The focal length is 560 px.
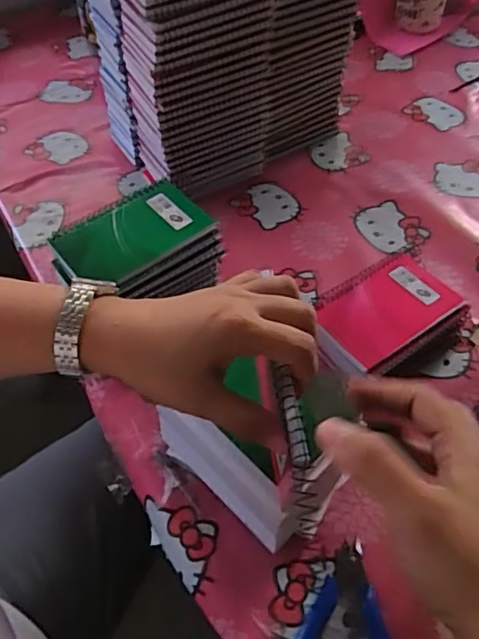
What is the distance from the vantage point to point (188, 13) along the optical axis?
0.496 meters

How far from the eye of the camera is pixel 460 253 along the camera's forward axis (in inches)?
25.28

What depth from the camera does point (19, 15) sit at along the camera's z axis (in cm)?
95.3

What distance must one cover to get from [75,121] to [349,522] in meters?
0.649

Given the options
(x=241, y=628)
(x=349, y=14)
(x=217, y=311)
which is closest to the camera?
(x=217, y=311)

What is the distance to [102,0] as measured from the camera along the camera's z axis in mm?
582

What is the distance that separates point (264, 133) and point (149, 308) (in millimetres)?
432

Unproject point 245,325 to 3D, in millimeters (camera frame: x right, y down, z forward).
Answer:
(3, 1, 314)

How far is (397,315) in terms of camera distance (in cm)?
54.4

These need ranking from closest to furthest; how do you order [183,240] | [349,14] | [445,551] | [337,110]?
[445,551]
[183,240]
[349,14]
[337,110]

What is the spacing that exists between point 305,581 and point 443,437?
220 millimetres

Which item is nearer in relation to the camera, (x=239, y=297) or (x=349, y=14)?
(x=239, y=297)

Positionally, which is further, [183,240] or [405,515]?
[183,240]

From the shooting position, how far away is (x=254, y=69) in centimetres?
59.6

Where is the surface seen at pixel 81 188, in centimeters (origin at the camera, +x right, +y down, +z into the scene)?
(-20.7, -17.3, 70.7)

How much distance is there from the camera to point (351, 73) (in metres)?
0.865

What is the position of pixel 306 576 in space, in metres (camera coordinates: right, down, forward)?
(0.050, 0.193, 0.452)

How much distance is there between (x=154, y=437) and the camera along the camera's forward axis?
20.19 inches

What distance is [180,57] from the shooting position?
53.0cm

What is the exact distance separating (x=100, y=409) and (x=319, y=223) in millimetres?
331

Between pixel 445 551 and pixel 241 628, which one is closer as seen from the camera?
pixel 445 551

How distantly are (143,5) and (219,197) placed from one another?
26.0cm

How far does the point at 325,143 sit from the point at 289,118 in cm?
7.8
